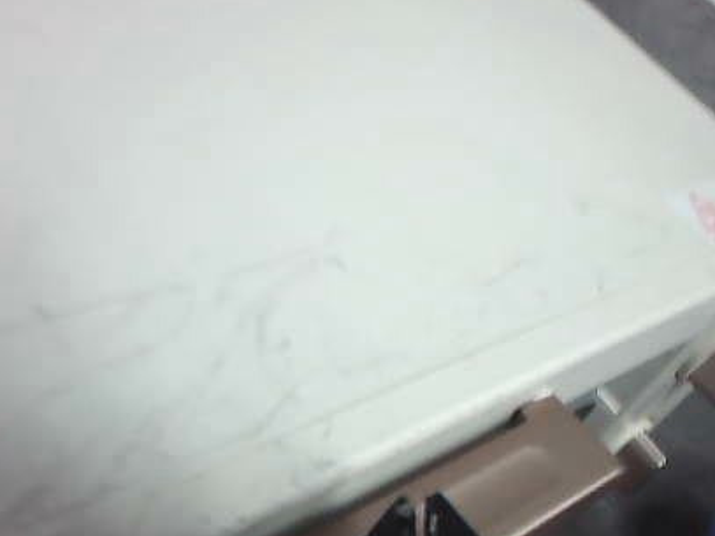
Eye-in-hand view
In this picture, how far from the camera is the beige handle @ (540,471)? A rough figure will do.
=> It's roughly 18 cm from the lens.
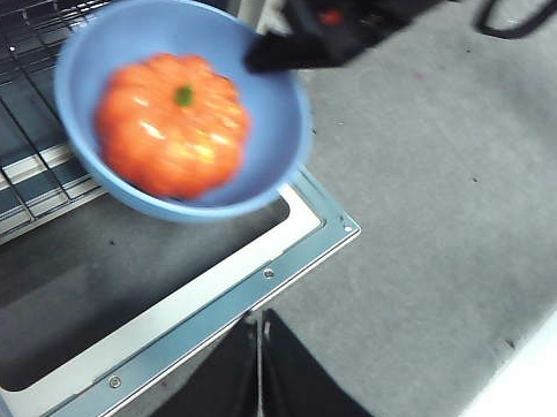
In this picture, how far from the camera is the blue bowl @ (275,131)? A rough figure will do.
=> It's roughly 35 cm from the lens.
